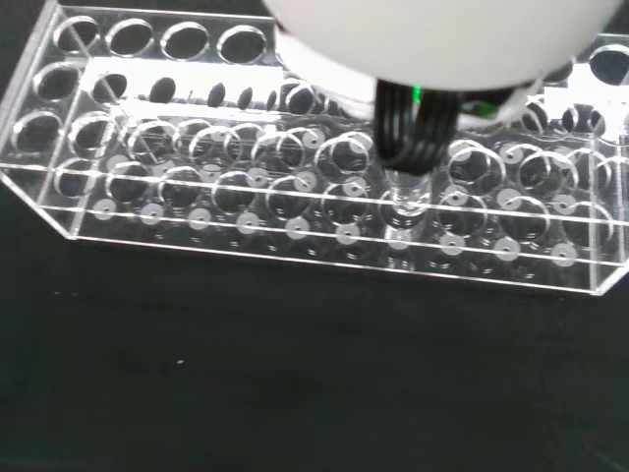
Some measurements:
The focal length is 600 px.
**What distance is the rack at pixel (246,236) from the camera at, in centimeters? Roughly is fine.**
28 centimeters.

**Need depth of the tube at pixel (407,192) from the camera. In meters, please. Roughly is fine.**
0.28 meters.

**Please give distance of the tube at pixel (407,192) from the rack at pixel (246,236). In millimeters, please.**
79 millimeters.

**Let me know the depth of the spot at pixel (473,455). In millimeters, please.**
240 millimeters.

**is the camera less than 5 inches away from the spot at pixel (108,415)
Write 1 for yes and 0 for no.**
0

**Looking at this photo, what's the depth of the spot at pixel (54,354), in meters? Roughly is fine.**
0.27 meters.

